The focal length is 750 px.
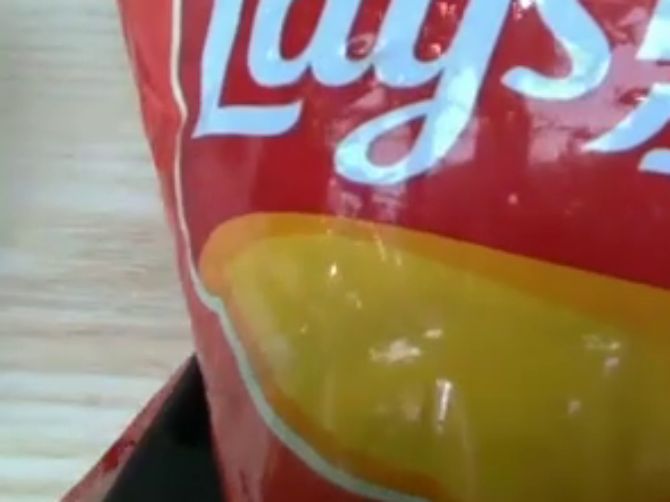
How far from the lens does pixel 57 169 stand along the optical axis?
188mm

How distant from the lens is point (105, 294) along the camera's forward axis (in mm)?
187

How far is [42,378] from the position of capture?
7.41 inches

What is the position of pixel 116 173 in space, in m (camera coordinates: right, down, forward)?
(-0.051, -0.018, 0.187)

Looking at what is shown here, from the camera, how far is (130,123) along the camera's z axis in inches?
7.33

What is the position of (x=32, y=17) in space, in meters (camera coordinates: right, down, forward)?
(-0.070, -0.055, 0.188)

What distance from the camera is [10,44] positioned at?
18.9cm

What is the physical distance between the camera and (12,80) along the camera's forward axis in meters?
0.189

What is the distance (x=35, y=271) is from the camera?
189 millimetres

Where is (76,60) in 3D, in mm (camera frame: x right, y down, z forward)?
(-61, -45, 187)

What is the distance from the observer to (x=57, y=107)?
0.616 feet

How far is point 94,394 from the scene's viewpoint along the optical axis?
0.187 metres
